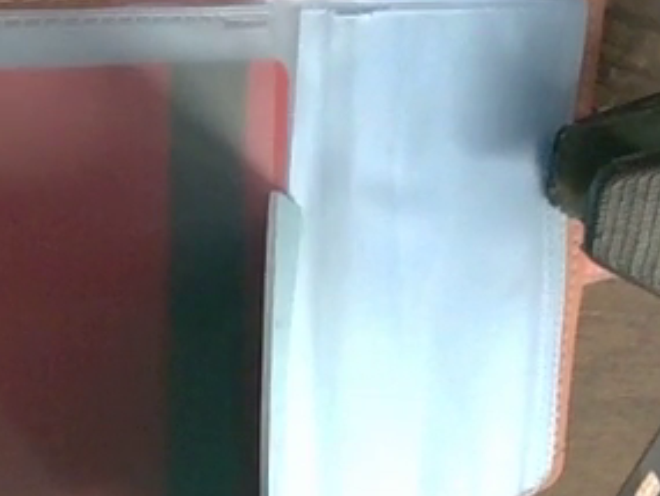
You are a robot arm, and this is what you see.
Query: camera to the spot at pixel (529, 98) distance pls
Roughly is fine. Say it as you would aloud.
Result: Sixteen centimetres.
Query: camera to the spot at pixel (228, 128) distance pls
Roughly is fine. Say it as you would aloud.
Result: Twelve centimetres.
Query: camera to the spot at pixel (533, 290) distance pls
Roughly is fine. Say it as you would aloud.
Result: Seventeen centimetres.
Query: camera to the spot at pixel (392, 10) distance pls
Roughly is fine. Say it as you would aloud.
Result: Thirteen centimetres.
Query: camera to the spot at pixel (480, 33) distance pls
Roughly is fine. Say it as you would aloud.
Result: Fifteen centimetres.
